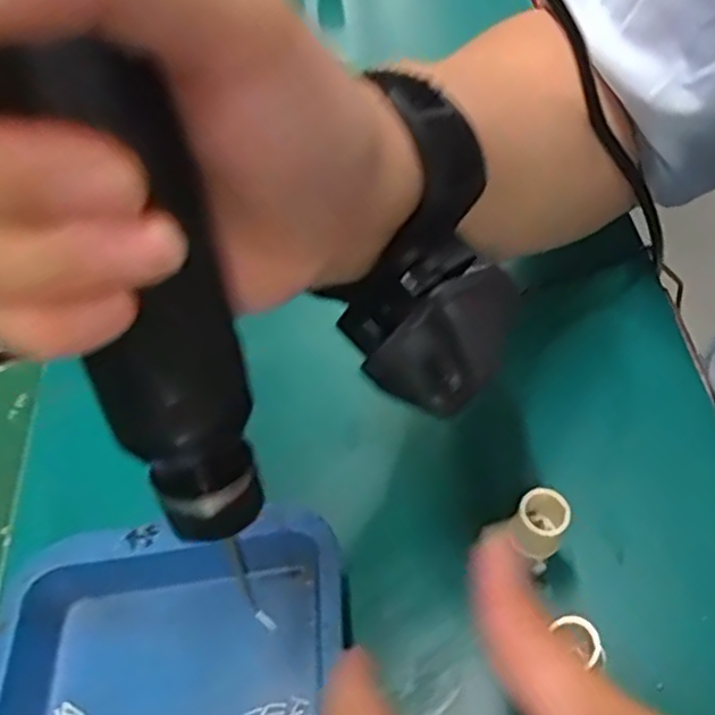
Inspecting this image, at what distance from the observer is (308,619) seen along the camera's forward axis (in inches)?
11.64

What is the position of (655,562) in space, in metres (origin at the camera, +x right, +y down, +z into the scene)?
(0.126, 0.086, 0.299)

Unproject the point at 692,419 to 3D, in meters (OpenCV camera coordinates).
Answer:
(0.155, 0.029, 0.324)

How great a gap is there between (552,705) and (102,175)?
15.2 cm

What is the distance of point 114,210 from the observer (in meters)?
0.14

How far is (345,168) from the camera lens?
0.16 metres

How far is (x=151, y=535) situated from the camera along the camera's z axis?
0.997ft

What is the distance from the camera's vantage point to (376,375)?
20.0cm

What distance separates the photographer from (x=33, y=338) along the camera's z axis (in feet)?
0.51

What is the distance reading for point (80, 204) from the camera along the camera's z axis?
13.5 cm

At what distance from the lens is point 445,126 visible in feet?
0.66

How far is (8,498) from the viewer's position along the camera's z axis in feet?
1.16

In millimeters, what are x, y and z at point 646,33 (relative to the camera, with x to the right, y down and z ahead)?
(113, -127, 273)
